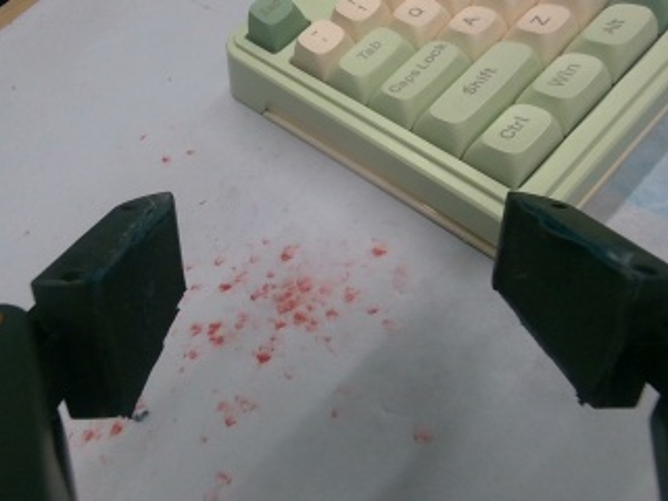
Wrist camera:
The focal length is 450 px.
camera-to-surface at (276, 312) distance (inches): 6
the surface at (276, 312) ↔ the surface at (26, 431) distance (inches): 4
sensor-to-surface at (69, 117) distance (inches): 9
